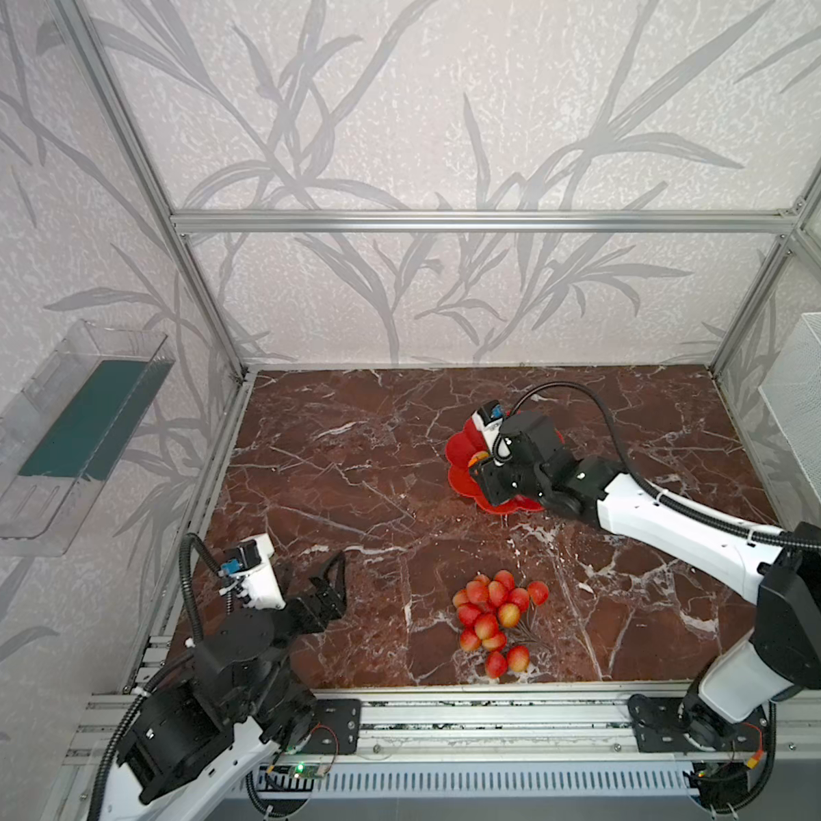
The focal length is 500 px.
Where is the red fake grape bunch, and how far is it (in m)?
(488, 606), 0.831 m
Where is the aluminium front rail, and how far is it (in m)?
(394, 724), 0.766 m
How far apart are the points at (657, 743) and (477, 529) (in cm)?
43.1
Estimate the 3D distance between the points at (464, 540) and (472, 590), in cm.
14.1
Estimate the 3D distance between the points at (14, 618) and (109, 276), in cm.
52.0
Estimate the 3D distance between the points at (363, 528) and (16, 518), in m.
0.511
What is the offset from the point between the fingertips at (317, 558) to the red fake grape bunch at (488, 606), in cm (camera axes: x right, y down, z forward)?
24.9, 11.3, 11.6
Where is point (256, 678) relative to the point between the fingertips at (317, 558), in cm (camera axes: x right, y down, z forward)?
-1.2, 7.1, -18.8
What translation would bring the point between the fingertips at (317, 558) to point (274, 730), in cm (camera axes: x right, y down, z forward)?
-3.2, 19.1, -8.3
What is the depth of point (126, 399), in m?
0.680
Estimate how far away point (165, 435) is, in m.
0.989
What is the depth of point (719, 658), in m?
0.617
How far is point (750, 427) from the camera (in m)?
1.171
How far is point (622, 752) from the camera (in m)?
0.739
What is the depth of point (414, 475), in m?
1.043
